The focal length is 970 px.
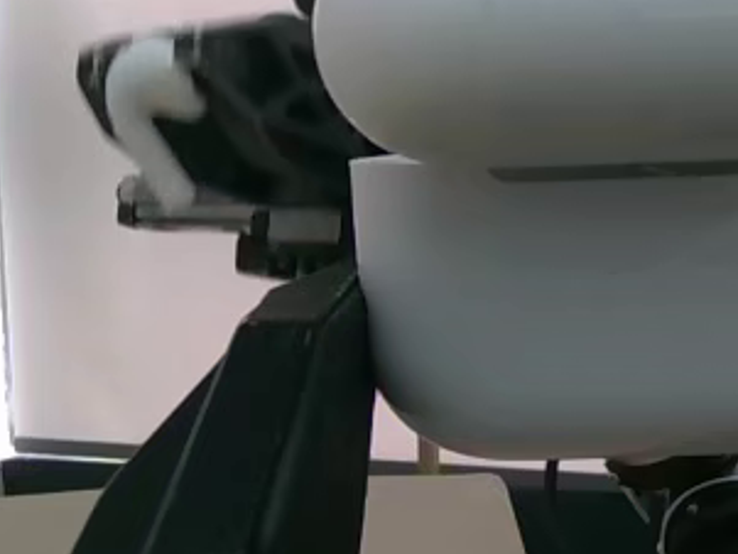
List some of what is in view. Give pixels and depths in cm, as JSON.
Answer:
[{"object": "case", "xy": [623, 305], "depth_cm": 8.7}]

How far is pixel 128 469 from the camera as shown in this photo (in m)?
0.07

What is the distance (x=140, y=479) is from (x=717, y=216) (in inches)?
2.03

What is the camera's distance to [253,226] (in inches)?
7.71

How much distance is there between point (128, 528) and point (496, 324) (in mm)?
38

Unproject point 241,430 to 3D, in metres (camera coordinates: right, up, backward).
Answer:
(-0.009, -0.011, -0.071)

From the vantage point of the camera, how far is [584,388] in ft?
0.29

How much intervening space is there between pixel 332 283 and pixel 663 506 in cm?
30.4

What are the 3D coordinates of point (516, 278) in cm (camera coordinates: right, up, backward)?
(1.4, 0.0, -8.8)

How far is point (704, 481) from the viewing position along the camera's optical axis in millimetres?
348

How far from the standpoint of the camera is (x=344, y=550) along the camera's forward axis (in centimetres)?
8.4

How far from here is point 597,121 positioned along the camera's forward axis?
7.4cm

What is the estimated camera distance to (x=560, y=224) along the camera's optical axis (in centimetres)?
8.6

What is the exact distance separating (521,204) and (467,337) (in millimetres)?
14

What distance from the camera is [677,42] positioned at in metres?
0.07
